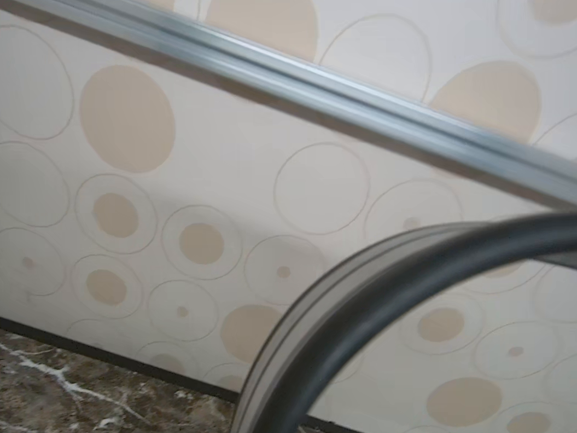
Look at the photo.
Need the camera-distance difference: the spot at (x=415, y=200) minus the spot at (x=109, y=39). Report lengths in metres.
Answer:
0.082 m
Does the spot at (x=377, y=5) appear deeper in the image than the spot at (x=295, y=392)? (Y/N)
Answer:
Y
Farther one, the spot at (x=420, y=415) or the spot at (x=296, y=365)?
Answer:
The spot at (x=420, y=415)
Need depth of the spot at (x=308, y=249) from the camera. Report lengths in metres.
Answer:
0.461 m
what is distance between the spot at (x=420, y=415) and the spot at (x=377, y=5)
Report lengths in metres.
Answer:
0.538 m
How far does the spot at (x=296, y=365) sit from the spot at (x=109, y=39) (metres)?
Answer:
0.386 m
